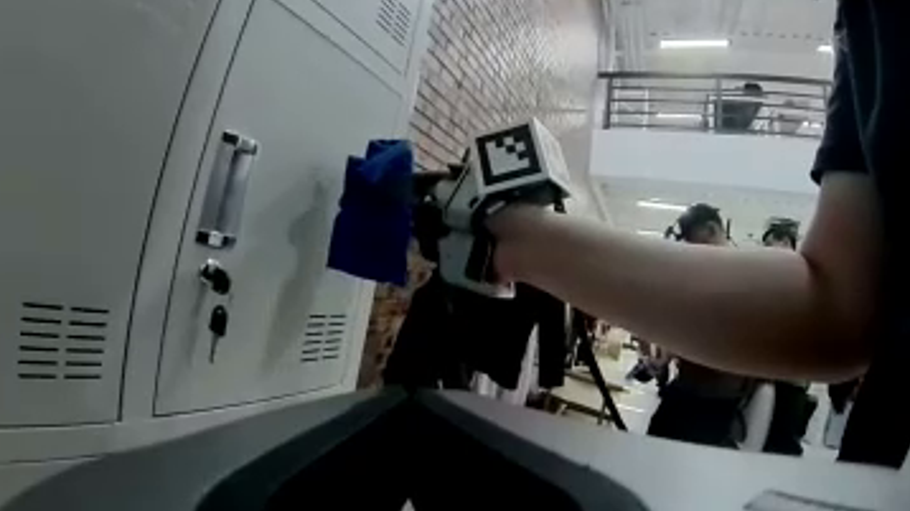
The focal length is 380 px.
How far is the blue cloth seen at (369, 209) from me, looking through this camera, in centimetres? Its depth is about 41.8 cm.
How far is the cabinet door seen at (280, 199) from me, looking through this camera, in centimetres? Its depth is about 39.2 cm.
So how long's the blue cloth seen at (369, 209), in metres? I'd say 0.155 m.
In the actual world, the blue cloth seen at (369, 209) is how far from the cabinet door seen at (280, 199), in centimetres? It comes to 9.6 cm.
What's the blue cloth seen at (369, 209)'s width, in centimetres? That'd be about 8.1 cm.
